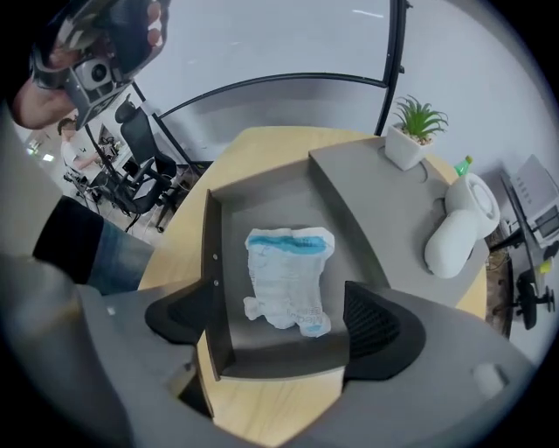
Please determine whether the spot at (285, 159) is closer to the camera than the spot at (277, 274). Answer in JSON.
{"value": false}
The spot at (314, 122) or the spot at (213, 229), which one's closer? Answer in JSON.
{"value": "spot at (213, 229)"}
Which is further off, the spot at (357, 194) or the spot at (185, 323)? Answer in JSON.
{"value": "spot at (357, 194)"}
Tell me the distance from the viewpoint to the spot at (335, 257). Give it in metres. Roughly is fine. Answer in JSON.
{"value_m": 0.14}
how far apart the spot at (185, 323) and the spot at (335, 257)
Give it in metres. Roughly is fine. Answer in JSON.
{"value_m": 0.15}
